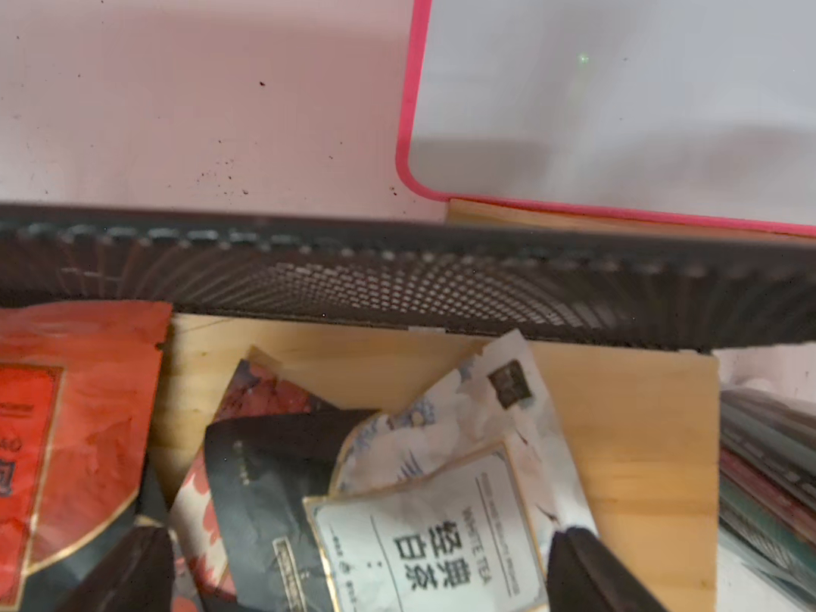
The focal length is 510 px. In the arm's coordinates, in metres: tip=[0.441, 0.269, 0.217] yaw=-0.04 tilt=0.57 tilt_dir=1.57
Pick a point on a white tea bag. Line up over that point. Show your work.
White tea bag: pixel (438, 554)
Spot straight below the gripper: (380, 519)
Offset right in the picture ≈ 0.013 m
Offset up in the picture ≈ -0.007 m
Picture right, in the arm's axes = (cos(yaw), sin(yaw)) = (cos(-0.04), sin(-0.04)) = (0.999, -0.040)
Picture up, in the arm's axes = (-sin(yaw), cos(yaw)) = (0.040, 0.999)
Move = offset right * picture right + offset up * picture up = 0.013 * (0.999, -0.040) + (-0.007) * (0.040, 0.999) = (0.013, -0.008) m
New position = tip + move = (0.441, 0.269) + (0.013, -0.008) = (0.454, 0.261) m
Length of the move = sqrt(0.013^2 + (-0.008)^2) = 0.015 m
Lined up before the move (within 0.02 m)? 0.015 < 0.02, so yes
